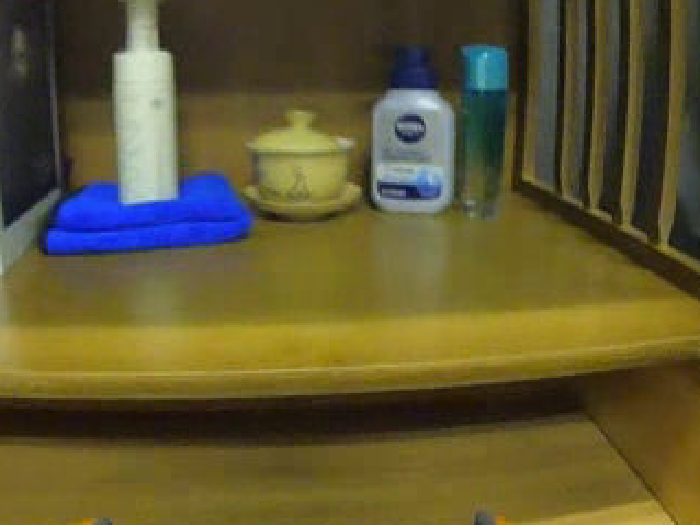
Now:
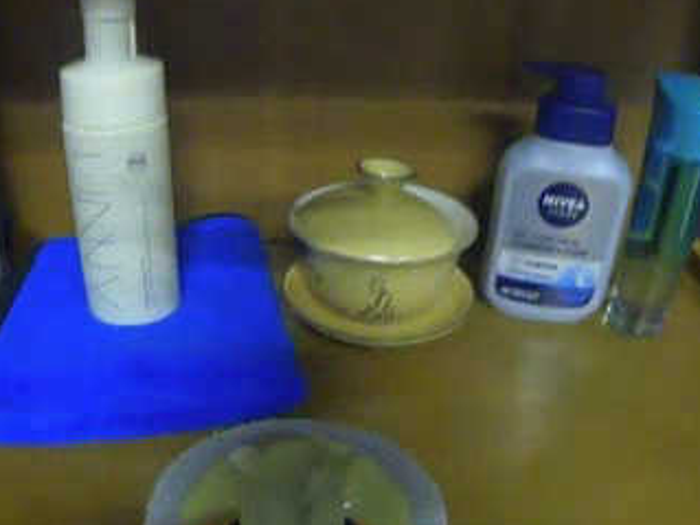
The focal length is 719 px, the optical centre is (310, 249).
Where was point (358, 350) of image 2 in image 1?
[288, 222]
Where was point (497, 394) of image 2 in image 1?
[384, 245]
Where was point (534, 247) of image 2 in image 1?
[397, 158]
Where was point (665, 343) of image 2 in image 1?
[498, 219]
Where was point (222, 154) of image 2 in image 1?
[205, 131]
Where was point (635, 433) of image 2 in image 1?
[464, 245]
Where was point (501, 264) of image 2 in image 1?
[379, 173]
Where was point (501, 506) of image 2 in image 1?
[369, 264]
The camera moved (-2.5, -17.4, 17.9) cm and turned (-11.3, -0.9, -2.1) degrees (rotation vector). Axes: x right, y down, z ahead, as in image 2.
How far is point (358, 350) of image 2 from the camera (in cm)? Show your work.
In image 1: (288, 222)
Lens distortion: too large to triangulate
Depth by eye ≈ 31.5 cm
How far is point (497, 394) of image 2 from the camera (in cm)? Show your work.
In image 1: (384, 245)
Lens distortion: too large to triangulate
Depth by eye ≈ 28.9 cm
